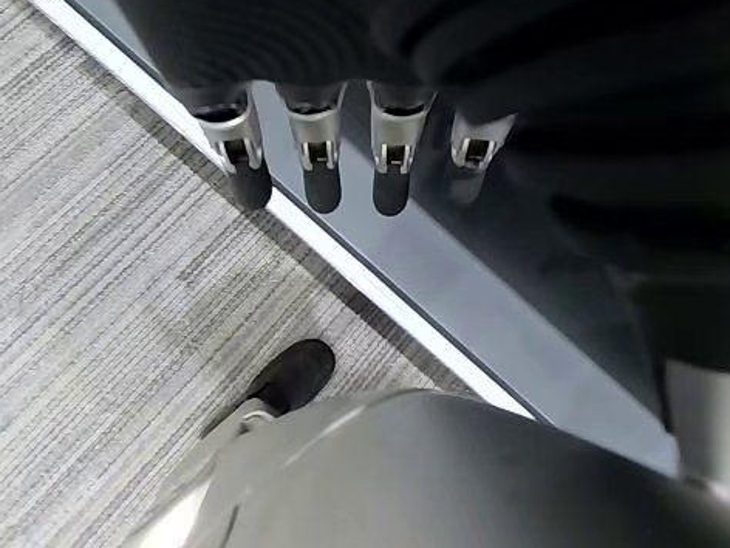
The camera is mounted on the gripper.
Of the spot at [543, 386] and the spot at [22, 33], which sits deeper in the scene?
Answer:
The spot at [22, 33].
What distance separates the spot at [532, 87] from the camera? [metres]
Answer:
Approx. 0.070 meters.
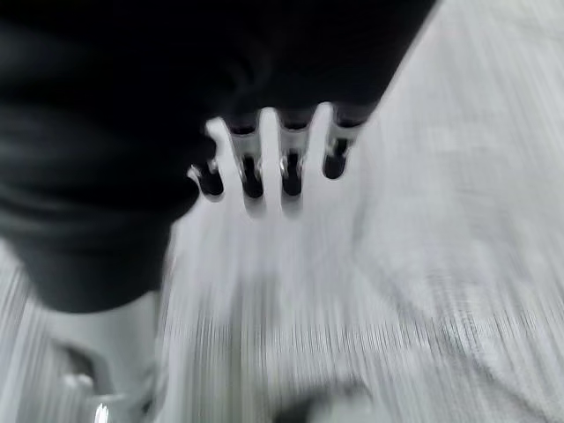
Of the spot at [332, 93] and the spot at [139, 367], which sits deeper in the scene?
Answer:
The spot at [139, 367].
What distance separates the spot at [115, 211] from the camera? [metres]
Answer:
Approx. 0.065 meters.
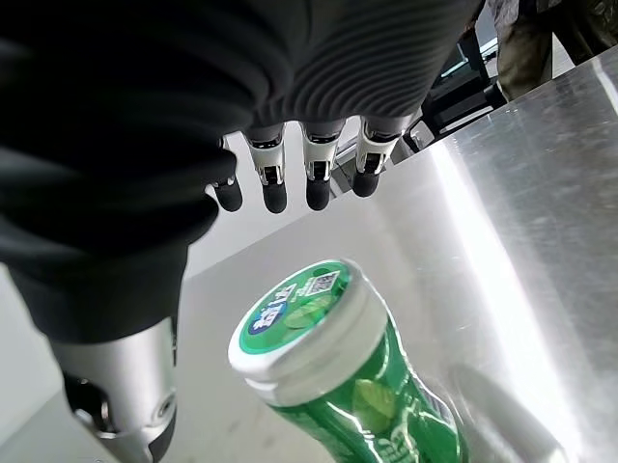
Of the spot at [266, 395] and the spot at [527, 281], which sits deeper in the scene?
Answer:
The spot at [527, 281].
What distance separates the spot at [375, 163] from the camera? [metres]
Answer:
Approx. 0.149 meters.
